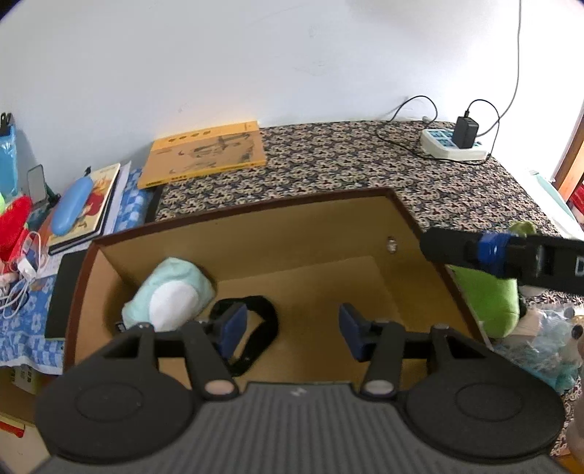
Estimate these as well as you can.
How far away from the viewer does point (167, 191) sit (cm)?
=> 44.4 centimeters
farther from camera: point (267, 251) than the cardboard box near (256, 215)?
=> yes
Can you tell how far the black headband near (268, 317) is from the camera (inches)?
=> 11.0 inches
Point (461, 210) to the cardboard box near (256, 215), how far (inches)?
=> 14.0 inches
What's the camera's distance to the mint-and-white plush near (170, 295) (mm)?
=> 243 millimeters
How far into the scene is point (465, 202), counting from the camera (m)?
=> 0.425 meters
